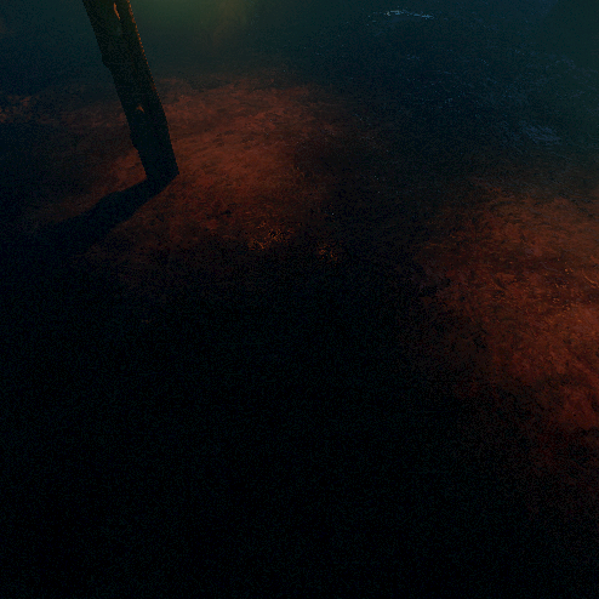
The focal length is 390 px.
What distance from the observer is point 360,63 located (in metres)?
9.40

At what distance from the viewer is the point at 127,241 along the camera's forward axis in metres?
5.94

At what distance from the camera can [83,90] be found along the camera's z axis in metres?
8.32

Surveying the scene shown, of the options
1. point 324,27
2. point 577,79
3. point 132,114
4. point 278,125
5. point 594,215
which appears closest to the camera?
point 132,114

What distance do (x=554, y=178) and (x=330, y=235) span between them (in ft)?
15.1

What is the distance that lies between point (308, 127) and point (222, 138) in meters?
1.75

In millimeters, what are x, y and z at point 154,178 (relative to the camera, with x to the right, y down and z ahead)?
(-2446, -2088, 6521)

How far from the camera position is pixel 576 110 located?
8.15 metres

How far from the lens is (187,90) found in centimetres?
844

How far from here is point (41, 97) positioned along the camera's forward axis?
8149mm

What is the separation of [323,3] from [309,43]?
1649mm

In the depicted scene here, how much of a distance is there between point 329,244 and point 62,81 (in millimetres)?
7383

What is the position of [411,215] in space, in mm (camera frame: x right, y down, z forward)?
(1836, -1407, 6150)

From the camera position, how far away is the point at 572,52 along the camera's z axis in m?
9.57

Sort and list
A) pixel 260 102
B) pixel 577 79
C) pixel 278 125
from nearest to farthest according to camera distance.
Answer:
pixel 278 125 < pixel 260 102 < pixel 577 79

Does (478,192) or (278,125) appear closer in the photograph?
(478,192)

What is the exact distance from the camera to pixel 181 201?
6480 mm

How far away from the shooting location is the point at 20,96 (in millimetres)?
8135

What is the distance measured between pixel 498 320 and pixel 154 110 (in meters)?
5.85

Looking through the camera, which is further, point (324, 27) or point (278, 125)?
point (324, 27)

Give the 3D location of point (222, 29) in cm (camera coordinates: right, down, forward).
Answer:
(-190, -674, 914)

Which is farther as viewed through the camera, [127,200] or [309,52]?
[309,52]

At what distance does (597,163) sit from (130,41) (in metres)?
8.38
